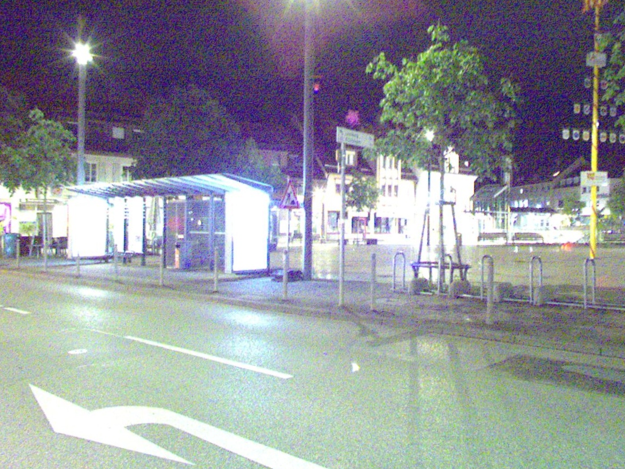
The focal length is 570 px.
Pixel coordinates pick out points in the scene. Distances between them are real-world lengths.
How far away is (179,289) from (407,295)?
505 centimetres

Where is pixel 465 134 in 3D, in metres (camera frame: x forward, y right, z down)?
(12.47, 3.37, -2.13)

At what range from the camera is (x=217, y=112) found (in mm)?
32475

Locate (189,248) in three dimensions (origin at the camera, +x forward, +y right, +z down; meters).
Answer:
(17.11, -3.66, 0.39)

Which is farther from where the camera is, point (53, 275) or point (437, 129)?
point (53, 275)

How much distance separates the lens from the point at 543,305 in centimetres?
958

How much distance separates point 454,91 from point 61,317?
8.90 meters

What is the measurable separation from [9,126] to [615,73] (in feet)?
85.2

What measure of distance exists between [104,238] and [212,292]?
1045 cm

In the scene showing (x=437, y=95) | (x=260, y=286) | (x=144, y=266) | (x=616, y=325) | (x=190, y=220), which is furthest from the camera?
(x=144, y=266)

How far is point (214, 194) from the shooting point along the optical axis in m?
16.8

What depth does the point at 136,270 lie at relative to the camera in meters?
18.4

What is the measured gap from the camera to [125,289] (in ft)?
43.2

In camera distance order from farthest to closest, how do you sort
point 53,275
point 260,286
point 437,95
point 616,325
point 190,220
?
1. point 190,220
2. point 53,275
3. point 260,286
4. point 437,95
5. point 616,325

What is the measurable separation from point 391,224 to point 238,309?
53811 millimetres

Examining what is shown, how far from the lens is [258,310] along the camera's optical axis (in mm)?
10060

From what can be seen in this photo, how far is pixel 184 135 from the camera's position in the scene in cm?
3159

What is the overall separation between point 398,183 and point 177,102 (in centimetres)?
2968

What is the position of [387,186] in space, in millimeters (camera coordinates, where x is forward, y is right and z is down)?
(57187, 7514, -4728)

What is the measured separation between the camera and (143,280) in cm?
1506

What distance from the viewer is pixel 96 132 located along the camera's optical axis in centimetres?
4273

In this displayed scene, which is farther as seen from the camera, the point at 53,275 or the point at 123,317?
the point at 53,275

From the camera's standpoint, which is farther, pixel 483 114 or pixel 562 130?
pixel 562 130
